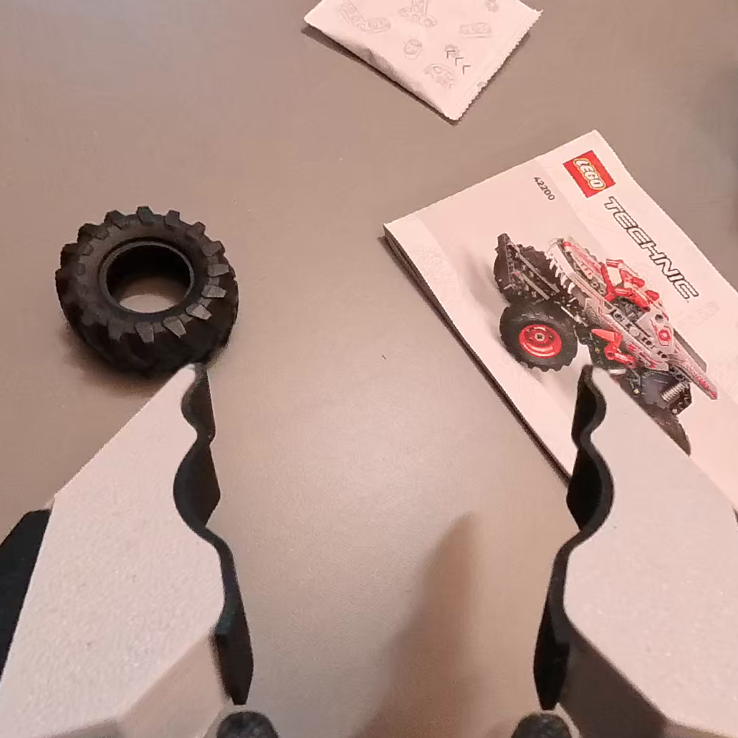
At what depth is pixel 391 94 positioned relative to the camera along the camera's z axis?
28.2cm

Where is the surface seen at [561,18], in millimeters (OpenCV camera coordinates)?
(107, -190, 329)

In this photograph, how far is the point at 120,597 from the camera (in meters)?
0.07

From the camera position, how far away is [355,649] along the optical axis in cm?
17.3

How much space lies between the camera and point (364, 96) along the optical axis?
0.916 ft

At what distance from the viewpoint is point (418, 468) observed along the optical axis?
0.20m

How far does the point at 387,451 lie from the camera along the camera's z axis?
0.667ft

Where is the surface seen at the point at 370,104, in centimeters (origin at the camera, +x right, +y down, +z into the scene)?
(0.2, -12.0, 27.7)

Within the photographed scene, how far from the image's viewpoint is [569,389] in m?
0.22

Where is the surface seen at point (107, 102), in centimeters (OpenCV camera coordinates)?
(-10.6, -10.8, 25.3)

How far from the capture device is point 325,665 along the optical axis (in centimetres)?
17.0

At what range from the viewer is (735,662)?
62 millimetres
